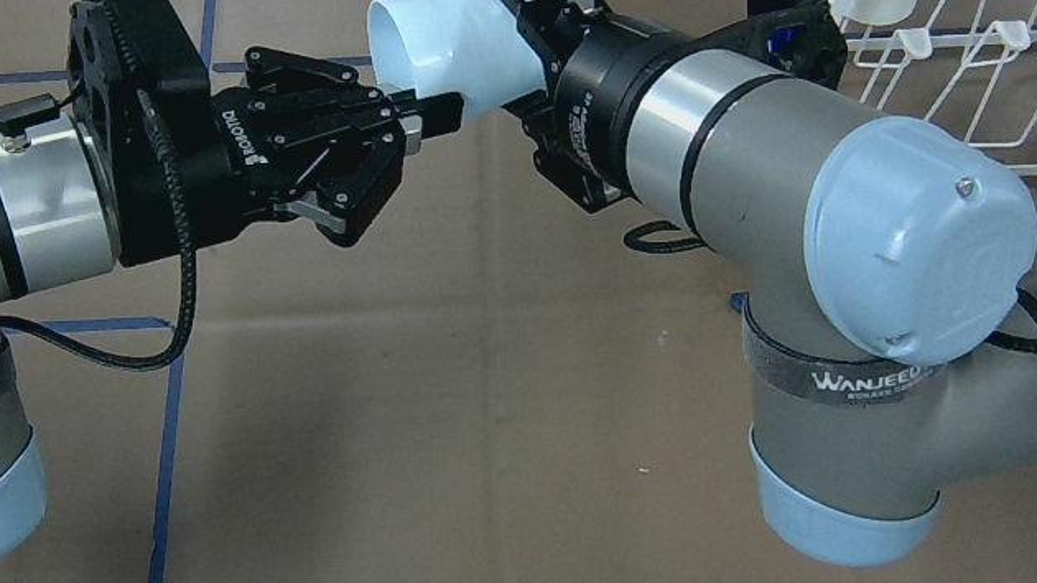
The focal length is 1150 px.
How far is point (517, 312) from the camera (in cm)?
88.1
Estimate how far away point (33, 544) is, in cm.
83.0
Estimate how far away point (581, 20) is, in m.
0.528
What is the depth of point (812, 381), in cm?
43.1
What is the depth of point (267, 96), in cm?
55.4
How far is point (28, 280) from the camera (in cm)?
50.0
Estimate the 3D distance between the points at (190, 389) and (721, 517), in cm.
40.3
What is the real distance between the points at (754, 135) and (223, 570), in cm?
53.7
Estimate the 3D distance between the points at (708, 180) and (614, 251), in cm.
46.2
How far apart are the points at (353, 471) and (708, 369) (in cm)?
27.4
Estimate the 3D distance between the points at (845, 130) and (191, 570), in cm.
58.0
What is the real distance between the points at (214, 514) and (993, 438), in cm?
55.1
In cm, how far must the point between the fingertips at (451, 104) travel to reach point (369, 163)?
7.6
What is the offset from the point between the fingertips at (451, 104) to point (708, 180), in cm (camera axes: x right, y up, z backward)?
10.0, -5.9, 15.7
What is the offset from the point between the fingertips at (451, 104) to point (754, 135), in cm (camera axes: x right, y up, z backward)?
11.3, -4.5, 17.2
